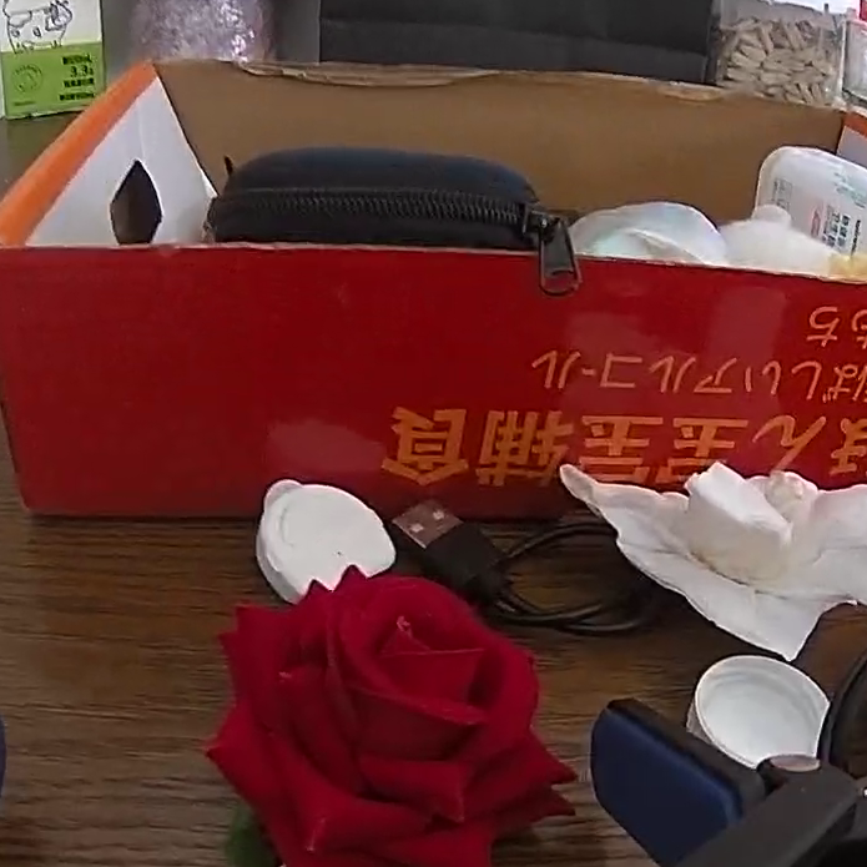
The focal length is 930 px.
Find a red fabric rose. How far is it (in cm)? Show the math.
Position in the image: (379, 745)
Opposite edges: (241, 796), (536, 685)
Size in the image = sqrt((536 - 241)^2 + (796 - 685)^2) = 315 px
True size ≈ 4.8 cm
Distance = focal length * true size / size in the image = 930 * 4.8 / 315 = 14.2 cm
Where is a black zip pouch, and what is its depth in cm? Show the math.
Position in the image: (317, 193)
Opposite edges: (226, 181), (568, 233)
Size in the image = sqrt((568 - 226)^2 + (233 - 181)^2) = 346 px
True size ≈ 6.9 cm
Distance = focal length * true size / size in the image = 930 * 6.9 / 346 = 18.5 cm
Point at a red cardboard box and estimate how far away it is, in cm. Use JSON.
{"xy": [171, 373], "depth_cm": 19.4}
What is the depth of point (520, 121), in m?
0.376
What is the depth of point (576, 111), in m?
0.371
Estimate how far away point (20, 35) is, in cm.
56.0
